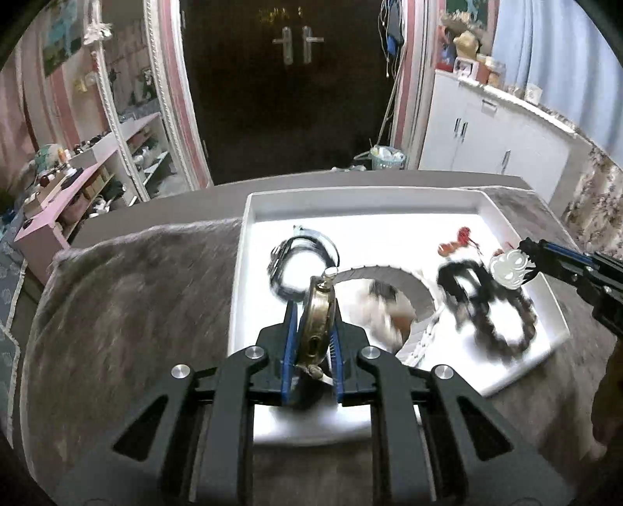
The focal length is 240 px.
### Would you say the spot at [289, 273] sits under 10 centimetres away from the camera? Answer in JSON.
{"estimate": false}

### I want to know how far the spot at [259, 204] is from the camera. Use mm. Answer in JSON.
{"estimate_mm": 272}

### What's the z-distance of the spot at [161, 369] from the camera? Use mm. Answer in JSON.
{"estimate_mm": 160}

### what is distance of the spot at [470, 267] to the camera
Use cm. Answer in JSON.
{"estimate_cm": 21.0}

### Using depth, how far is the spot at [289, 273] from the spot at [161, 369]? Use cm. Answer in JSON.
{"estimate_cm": 15.4}

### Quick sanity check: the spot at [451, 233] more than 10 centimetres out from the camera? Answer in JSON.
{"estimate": true}

